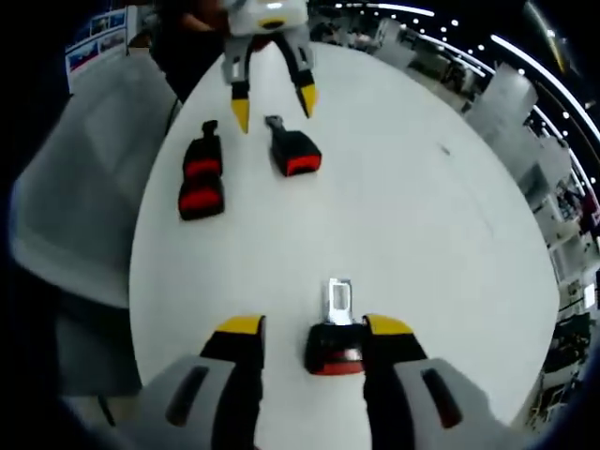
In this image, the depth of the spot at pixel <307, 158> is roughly 23 centimeters.
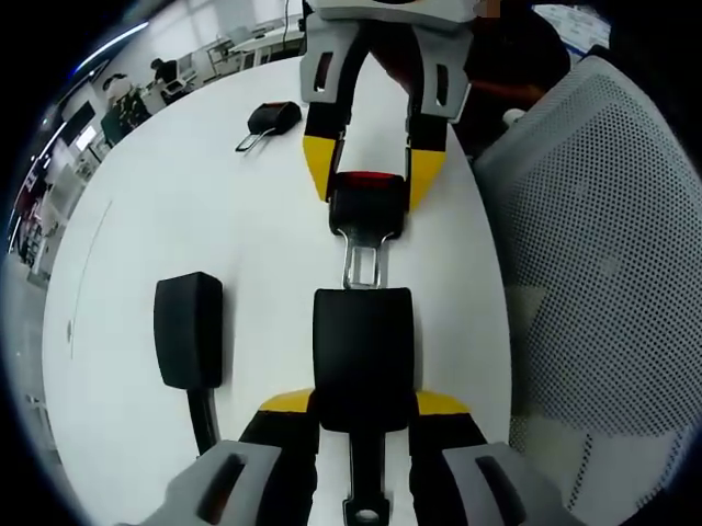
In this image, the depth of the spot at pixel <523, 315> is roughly 14 centimeters.
